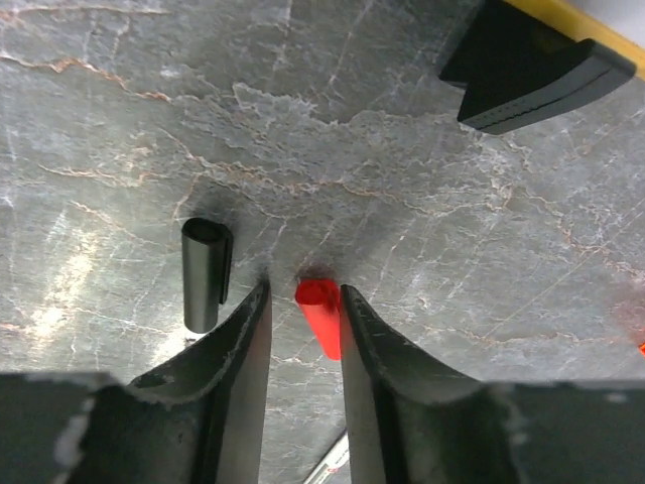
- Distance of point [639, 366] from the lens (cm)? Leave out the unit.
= 28.2
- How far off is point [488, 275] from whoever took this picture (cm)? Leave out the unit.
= 17.4
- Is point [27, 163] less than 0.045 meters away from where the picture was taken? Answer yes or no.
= No
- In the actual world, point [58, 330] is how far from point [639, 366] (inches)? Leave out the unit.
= 12.8
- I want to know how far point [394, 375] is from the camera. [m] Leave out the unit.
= 0.081
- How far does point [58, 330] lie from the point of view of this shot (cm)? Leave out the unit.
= 13.9
